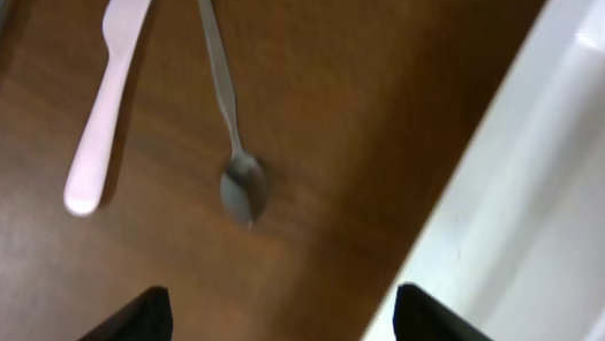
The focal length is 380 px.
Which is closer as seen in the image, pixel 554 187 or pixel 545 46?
pixel 545 46

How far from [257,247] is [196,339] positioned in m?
0.07

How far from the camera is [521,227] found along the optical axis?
221mm

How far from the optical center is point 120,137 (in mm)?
217

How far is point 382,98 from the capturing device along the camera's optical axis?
0.22 meters

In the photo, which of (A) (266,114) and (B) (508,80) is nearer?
(B) (508,80)

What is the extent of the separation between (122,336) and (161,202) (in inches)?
6.42

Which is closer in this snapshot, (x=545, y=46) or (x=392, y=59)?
(x=545, y=46)

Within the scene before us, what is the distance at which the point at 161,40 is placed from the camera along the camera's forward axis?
213 mm

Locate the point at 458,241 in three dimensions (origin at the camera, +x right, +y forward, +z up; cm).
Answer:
(9.1, 22.2, -4.2)

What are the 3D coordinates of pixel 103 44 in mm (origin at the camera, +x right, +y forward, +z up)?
(-117, 213, 74)

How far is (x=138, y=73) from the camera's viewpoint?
21.4cm

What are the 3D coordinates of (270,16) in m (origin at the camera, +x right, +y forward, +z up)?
(-0.018, 0.211, 0.087)

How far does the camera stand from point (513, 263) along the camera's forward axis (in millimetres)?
221

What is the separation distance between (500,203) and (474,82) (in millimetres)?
71

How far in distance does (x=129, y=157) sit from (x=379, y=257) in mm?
160

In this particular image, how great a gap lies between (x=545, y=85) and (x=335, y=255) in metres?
0.15

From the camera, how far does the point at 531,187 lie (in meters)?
0.22

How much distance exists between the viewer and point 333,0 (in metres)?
0.21

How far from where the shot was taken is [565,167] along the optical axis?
217mm

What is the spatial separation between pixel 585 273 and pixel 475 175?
7.8cm
